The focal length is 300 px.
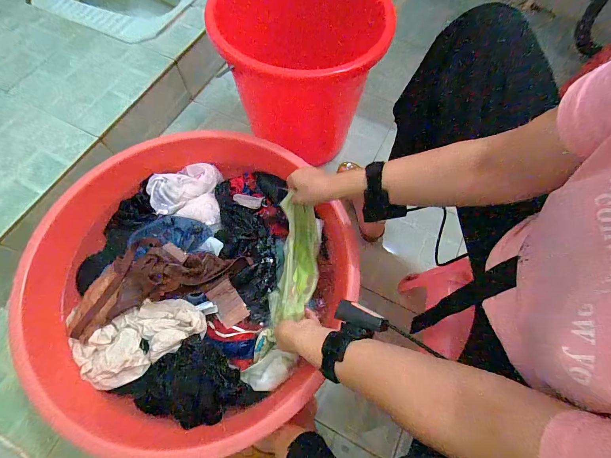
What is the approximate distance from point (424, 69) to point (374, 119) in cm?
39.0

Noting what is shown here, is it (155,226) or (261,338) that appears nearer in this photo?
(261,338)

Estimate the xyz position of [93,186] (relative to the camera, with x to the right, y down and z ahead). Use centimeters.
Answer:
(-42.3, -8.5, 59.2)

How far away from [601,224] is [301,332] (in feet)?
1.157

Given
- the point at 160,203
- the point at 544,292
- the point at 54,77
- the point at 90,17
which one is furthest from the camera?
the point at 90,17

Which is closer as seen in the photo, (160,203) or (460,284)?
(460,284)

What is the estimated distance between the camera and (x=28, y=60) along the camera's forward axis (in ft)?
2.451

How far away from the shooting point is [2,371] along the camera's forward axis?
62.2 centimetres

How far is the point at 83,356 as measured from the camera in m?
0.515

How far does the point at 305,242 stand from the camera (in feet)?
1.926

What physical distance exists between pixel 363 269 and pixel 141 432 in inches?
20.78

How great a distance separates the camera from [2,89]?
0.718m

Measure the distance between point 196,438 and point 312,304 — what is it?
0.276m

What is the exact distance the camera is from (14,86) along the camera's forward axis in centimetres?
72.4

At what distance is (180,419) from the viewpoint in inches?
19.30

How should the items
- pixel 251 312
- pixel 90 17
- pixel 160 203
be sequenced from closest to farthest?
pixel 251 312 < pixel 160 203 < pixel 90 17

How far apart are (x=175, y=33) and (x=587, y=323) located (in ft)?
3.359

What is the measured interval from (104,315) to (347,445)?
513 mm

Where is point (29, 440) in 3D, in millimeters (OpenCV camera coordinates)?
(-523, 402, 563)

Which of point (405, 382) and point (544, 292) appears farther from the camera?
point (405, 382)

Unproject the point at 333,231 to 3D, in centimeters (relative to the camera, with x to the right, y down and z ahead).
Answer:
(5.8, 0.5, 61.6)

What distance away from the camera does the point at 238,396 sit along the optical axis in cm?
50.8

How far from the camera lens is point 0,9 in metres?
0.809
